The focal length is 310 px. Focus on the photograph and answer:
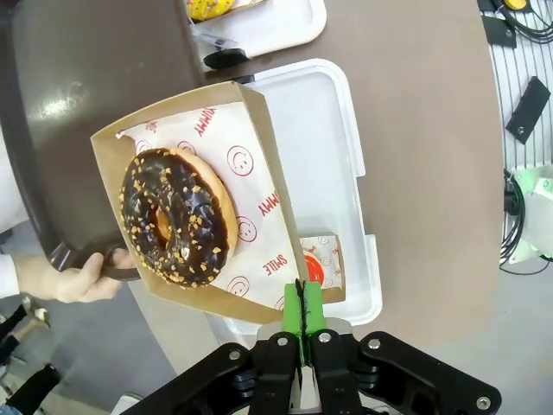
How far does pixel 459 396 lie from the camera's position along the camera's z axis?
66 mm

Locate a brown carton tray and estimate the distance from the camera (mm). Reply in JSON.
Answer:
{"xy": [259, 130], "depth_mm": 146}

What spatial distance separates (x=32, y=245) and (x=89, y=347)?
1022mm

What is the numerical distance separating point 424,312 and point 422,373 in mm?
550

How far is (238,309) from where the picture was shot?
0.196 meters

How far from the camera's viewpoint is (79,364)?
244.4 cm

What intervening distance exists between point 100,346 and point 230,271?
2.728 metres

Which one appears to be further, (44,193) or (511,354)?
(511,354)

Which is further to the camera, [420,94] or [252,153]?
[420,94]

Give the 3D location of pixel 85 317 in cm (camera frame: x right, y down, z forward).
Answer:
(-154.5, 86.1, 212.2)

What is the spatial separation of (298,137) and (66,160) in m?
0.320

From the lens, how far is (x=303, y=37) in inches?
15.17

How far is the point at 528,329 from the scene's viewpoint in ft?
4.680

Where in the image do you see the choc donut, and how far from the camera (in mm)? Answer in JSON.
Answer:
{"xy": [172, 216], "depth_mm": 162}

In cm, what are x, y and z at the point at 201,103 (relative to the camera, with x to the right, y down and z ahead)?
(-3.8, -5.5, 15.1)

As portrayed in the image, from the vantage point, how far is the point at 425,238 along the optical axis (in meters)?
0.492

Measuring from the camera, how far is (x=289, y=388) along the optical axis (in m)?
0.081

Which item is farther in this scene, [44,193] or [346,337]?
[44,193]

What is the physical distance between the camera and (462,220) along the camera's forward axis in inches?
18.52
